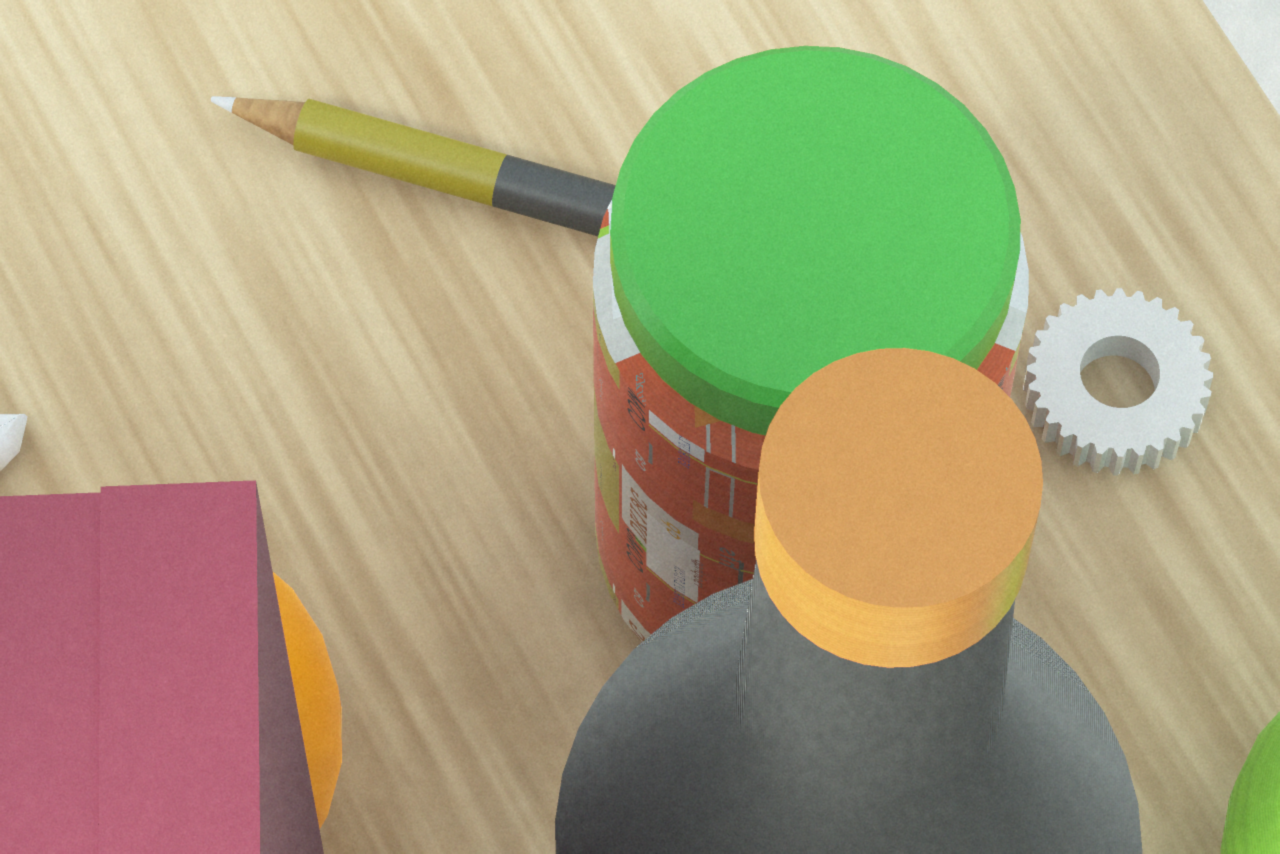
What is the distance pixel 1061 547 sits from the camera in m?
0.79

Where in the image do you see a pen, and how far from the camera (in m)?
(431,161), 0.811 m

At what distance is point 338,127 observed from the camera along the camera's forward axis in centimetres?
81.3

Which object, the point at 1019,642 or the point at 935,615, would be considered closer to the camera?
the point at 935,615

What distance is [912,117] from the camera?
684 millimetres

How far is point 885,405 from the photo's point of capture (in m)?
0.47

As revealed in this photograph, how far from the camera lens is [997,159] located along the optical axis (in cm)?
68.2

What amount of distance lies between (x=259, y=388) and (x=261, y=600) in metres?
0.30

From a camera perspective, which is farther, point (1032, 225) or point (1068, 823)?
point (1032, 225)

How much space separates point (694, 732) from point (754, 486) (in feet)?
0.51

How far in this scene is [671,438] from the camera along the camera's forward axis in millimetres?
687

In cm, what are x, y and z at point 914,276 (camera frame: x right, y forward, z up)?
(4.2, 67.3, 2.3)

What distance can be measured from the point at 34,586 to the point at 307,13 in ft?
1.14

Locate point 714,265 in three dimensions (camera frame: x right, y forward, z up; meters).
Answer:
(0.011, 0.673, 0.025)

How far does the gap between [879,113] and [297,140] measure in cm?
16.5

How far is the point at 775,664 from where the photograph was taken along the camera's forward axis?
493mm

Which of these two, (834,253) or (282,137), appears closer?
(834,253)

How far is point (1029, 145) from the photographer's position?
824mm
